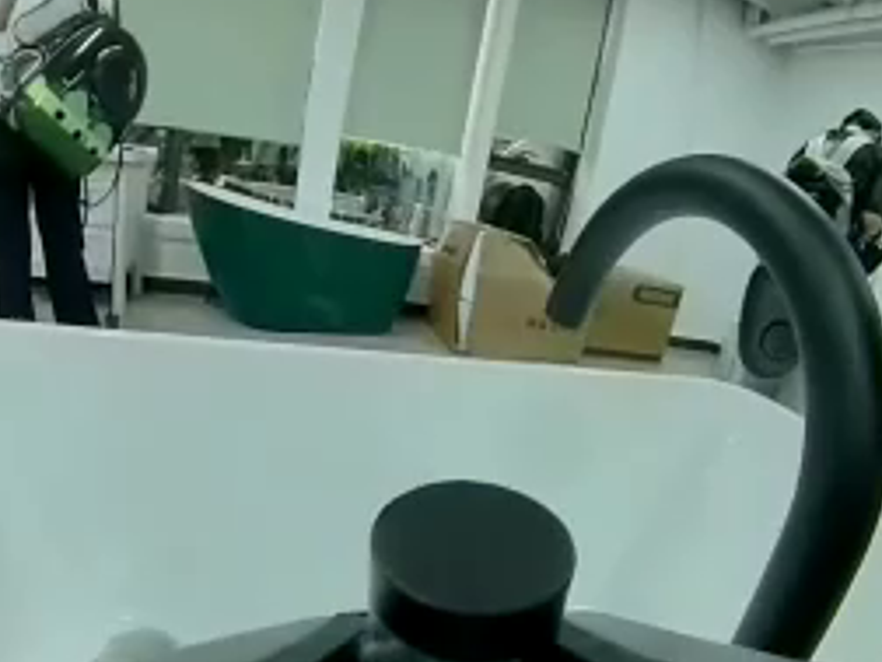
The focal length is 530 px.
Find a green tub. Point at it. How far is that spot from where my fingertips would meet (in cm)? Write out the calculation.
Where the fingertips would meet: at (471, 605), depth ≈ 11.0 cm
Green tub: at (288, 274), depth ≈ 228.7 cm
Forward = object depth - fingertip depth = 228.7 - 11.0 = 217.7 cm
Right of the fingertips ≈ -66.1 cm
Down from the fingertips ≈ -44.4 cm
Distance = sqrt(forward^2 + right^2 + down^2) = sqrt(217.7^2 + (-66.1)^2 + (-44.4)^2) = 231.8 cm
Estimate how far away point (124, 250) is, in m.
2.25
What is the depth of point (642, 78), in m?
3.09
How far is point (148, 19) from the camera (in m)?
2.35
